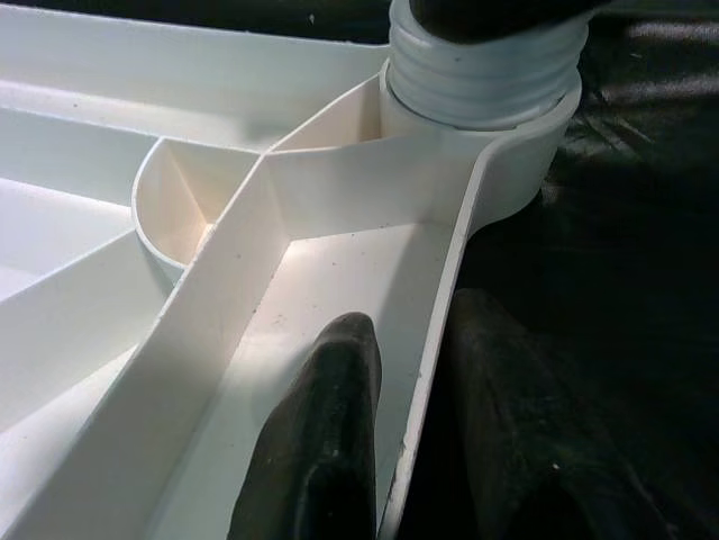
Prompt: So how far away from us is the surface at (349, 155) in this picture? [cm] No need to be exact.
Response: 13cm

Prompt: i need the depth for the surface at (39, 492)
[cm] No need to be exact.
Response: 8cm

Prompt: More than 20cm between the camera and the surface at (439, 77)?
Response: No

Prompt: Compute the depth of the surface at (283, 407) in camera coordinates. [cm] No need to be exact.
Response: 7cm

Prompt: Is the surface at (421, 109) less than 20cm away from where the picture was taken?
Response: Yes

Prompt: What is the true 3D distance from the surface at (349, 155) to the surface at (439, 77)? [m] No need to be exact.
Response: 0.03m

